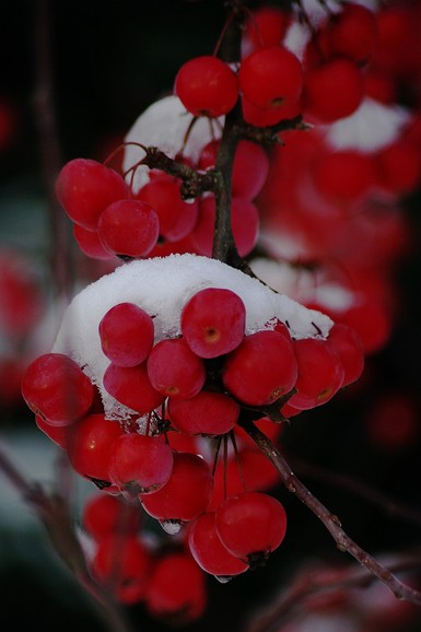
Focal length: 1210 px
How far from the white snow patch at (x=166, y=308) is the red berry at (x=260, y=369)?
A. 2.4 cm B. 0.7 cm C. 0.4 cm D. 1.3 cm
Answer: A
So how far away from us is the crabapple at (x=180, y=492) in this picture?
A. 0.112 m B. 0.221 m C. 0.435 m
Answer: B
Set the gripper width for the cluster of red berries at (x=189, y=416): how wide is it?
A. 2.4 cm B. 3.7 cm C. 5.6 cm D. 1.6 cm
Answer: C
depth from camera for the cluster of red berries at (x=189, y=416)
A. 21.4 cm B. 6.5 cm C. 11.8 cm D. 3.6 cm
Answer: A
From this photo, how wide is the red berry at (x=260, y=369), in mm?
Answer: 14 mm
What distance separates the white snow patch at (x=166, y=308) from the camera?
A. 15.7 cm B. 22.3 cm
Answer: B
